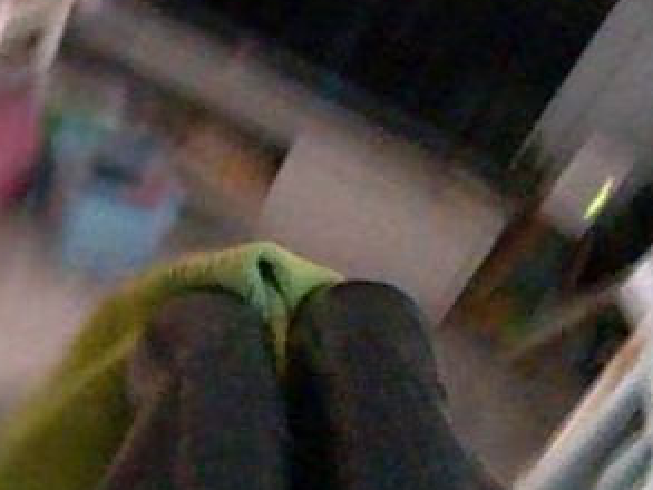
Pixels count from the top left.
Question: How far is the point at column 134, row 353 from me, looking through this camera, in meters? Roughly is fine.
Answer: 0.08

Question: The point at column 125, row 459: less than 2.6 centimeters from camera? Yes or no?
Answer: no

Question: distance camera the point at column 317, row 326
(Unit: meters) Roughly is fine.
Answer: 0.08

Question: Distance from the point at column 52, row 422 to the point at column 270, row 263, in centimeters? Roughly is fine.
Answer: 3

